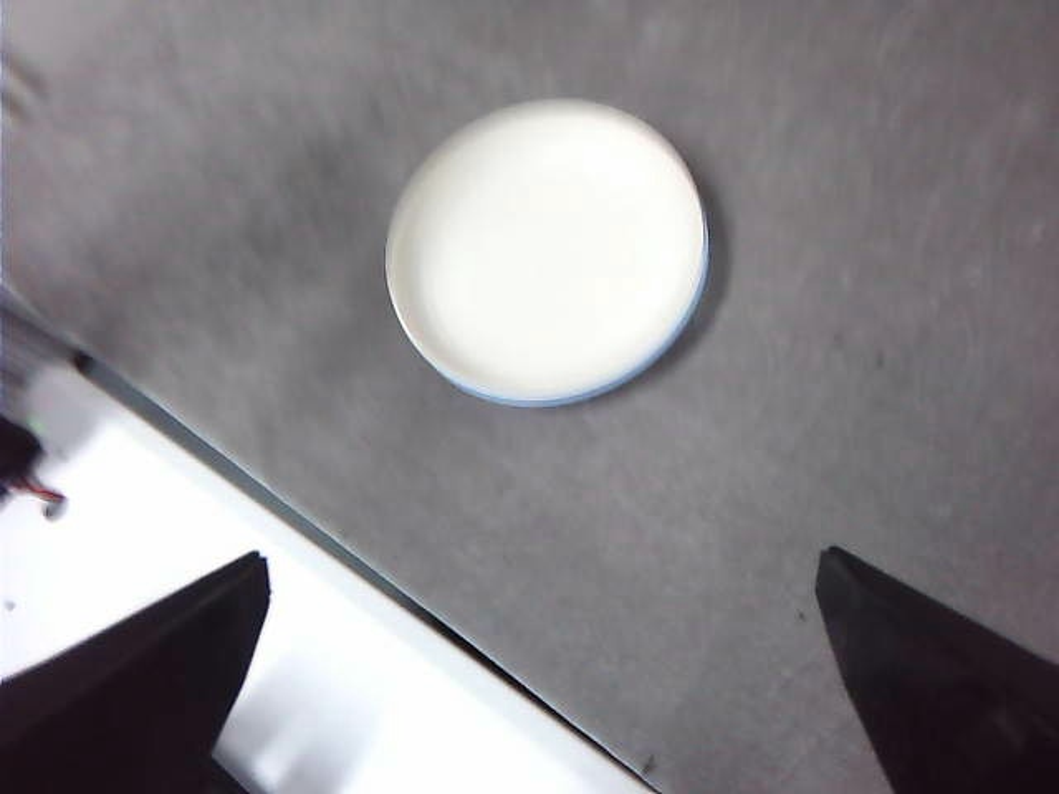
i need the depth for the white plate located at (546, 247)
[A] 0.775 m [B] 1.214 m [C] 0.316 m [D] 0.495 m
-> D
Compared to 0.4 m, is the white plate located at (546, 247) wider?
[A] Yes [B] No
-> B
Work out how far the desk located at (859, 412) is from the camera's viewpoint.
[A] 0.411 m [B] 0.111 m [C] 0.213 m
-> A
